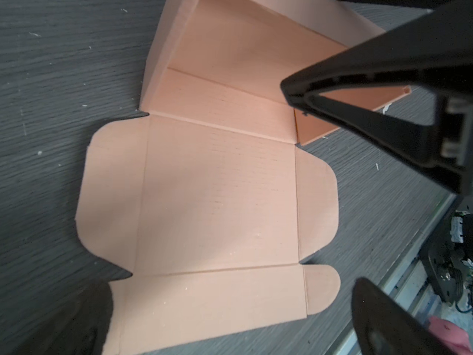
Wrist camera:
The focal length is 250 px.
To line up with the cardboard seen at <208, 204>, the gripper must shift left.
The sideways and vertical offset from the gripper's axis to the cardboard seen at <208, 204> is 0.013 m left and 0.029 m down.
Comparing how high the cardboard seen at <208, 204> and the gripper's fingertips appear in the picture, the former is higher.
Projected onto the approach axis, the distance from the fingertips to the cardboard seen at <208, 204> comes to 0.090 m.
